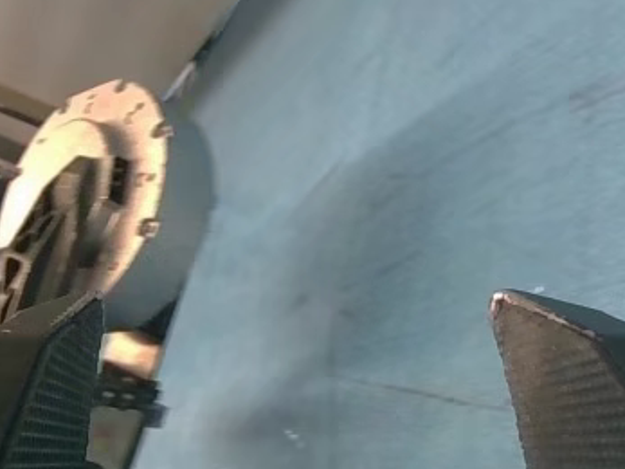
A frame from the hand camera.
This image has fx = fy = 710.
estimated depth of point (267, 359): 33 cm
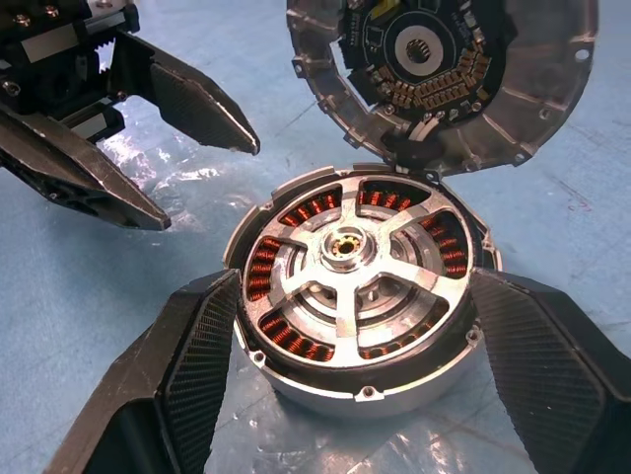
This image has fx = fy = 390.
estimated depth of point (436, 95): 13 cm
